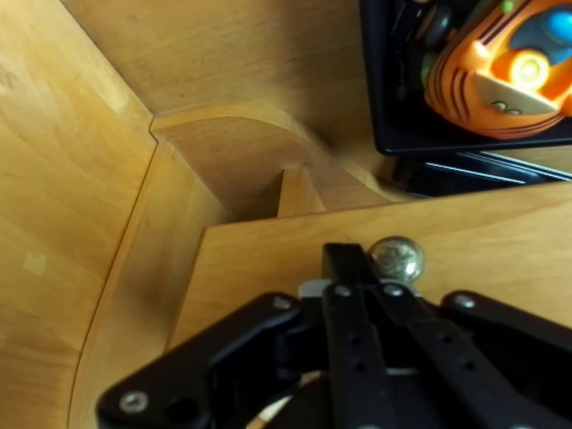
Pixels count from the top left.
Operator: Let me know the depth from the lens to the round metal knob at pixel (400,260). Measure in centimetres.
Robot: Around 17 centimetres.
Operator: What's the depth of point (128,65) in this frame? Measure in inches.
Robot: Around 13 inches.
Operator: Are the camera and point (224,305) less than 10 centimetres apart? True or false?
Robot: False.
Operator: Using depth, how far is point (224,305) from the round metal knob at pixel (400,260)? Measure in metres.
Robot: Around 0.08 metres.
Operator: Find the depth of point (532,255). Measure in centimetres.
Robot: Around 16 centimetres.
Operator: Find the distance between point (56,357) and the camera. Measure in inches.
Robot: Around 10 inches.
